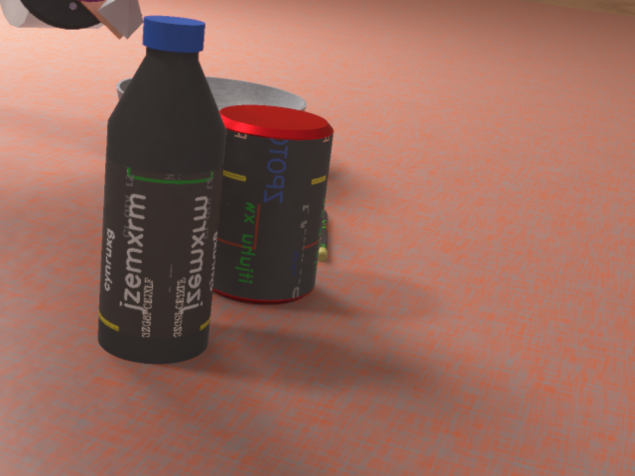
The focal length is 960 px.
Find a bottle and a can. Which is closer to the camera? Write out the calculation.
Bottle: pixel (162, 202), depth ≈ 46.6 cm
Can: pixel (271, 203), depth ≈ 55.8 cm
Depths: 46.6 < 55.8
Closer: bottle
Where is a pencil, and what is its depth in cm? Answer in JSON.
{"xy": [323, 239], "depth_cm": 69.2}
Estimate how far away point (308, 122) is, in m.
0.57
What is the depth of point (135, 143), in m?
0.46
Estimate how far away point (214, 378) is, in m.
0.49
